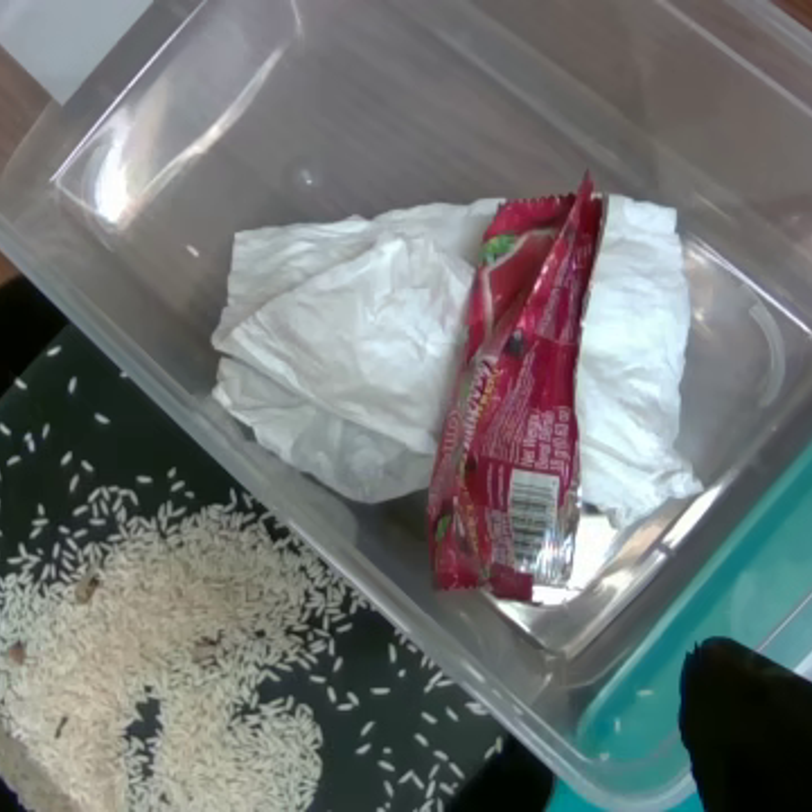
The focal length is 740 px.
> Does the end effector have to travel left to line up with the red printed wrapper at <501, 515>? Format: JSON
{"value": false}
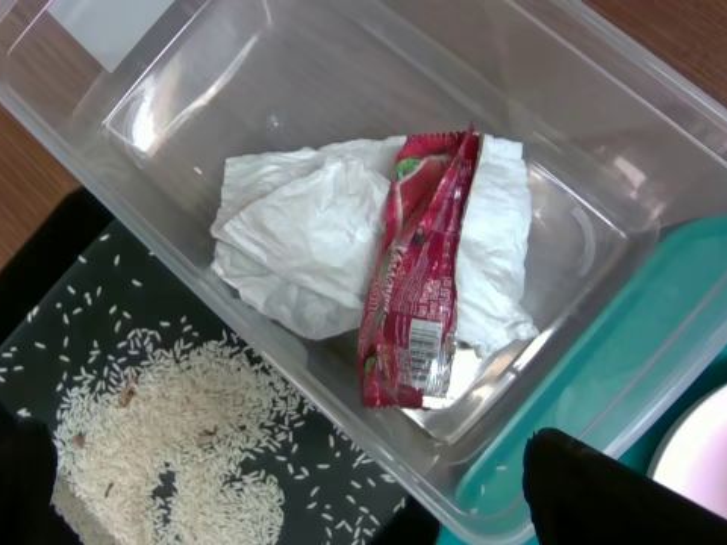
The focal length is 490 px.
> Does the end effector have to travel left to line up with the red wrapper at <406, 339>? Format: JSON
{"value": false}
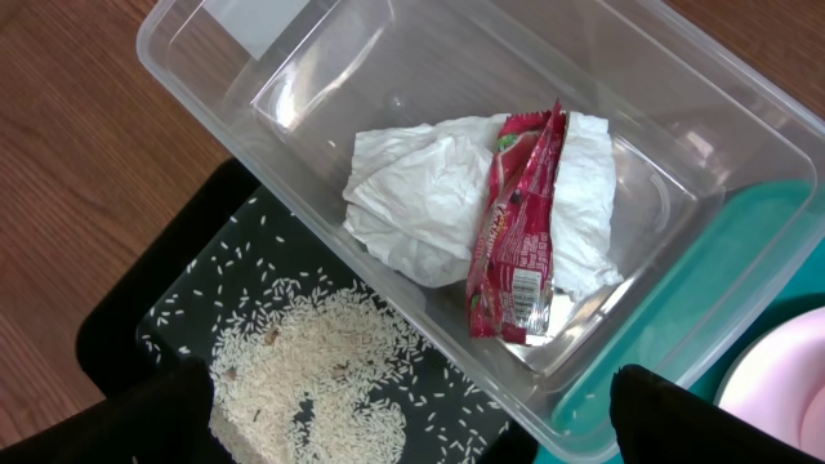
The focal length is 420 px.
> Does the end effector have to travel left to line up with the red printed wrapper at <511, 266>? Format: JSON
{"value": false}
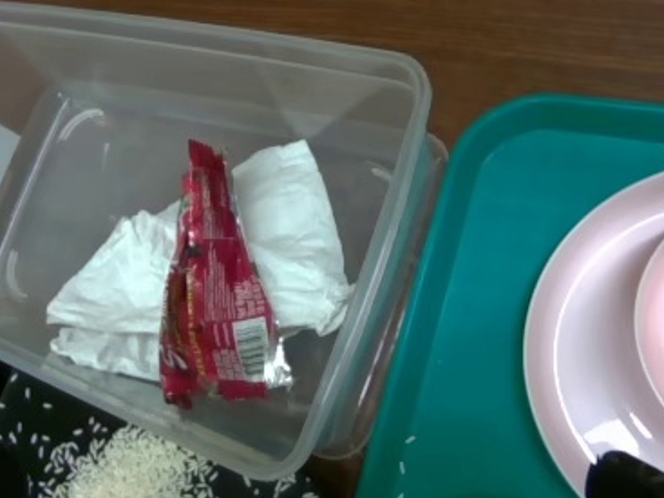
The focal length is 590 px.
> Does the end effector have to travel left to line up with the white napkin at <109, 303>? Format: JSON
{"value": true}
